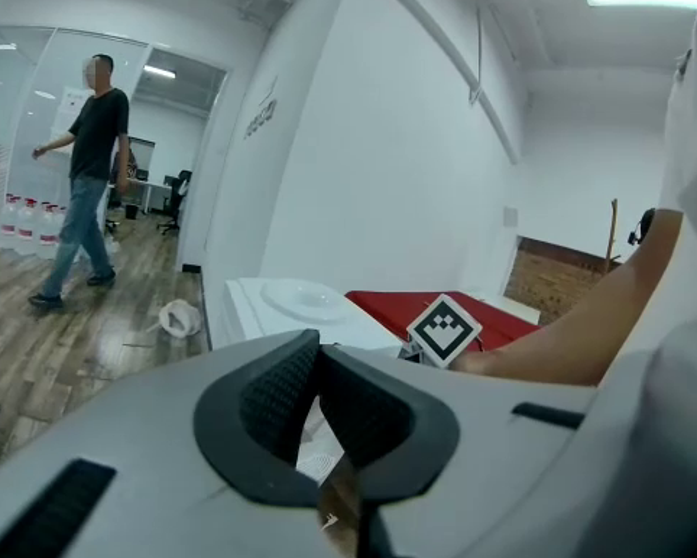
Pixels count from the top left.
The spot at 515,256 to the spot at 142,281, how far? (in metres) 3.80 metres
Please give distance of the spot at 511,135 from the spot at 326,38. (in metres) 1.92 metres
what depth is the spot at 122,237 at
(in metres) 2.10 metres
Give me the range from the camera to the spot at 383,315. (in metres) 0.81 metres
Which object lies further away from the lens, the spot at 488,87 or the spot at 511,135? The spot at 511,135
Hey, which is nearer the camera, the spot at 326,38 or the spot at 142,281? The spot at 326,38
Depth of the spot at 515,256 from the viewer? (in metres) 2.16 metres
